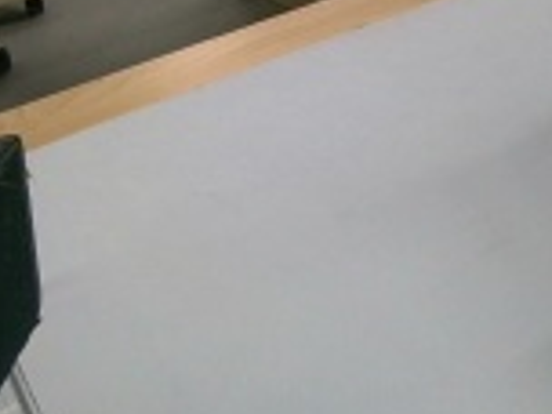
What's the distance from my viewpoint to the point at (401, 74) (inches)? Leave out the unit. 18.3
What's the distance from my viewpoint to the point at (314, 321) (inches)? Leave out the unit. 12.6
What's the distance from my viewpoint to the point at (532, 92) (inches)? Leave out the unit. 17.1
